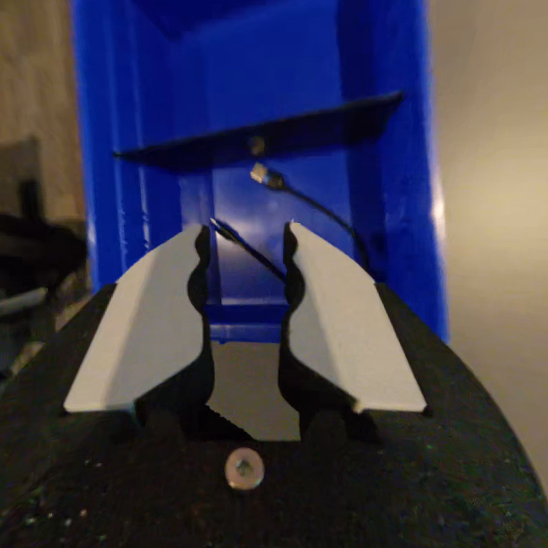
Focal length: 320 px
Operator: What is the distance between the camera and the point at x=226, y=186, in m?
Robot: 0.285 metres
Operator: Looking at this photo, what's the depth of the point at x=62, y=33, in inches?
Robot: 48.3 inches
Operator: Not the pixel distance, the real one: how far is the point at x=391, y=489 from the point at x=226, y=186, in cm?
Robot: 26.7 centimetres
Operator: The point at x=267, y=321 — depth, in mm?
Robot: 247 millimetres
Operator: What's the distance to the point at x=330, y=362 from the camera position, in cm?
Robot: 7.5 centimetres
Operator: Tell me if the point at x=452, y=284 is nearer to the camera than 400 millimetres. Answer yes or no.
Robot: Yes
